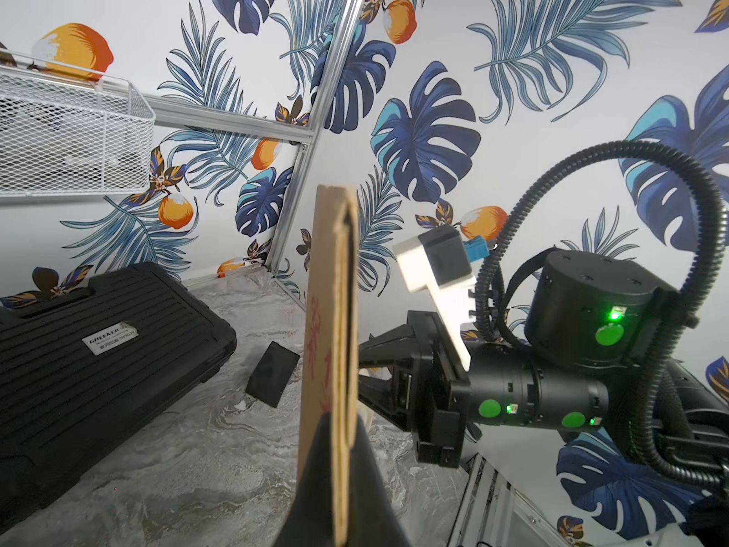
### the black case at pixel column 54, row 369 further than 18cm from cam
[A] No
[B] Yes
[B] Yes

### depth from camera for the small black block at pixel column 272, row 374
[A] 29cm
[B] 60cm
[B] 60cm

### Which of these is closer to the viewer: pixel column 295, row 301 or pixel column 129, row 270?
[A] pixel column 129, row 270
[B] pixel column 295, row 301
[A] pixel column 129, row 270

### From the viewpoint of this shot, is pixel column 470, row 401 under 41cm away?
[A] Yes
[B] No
[A] Yes

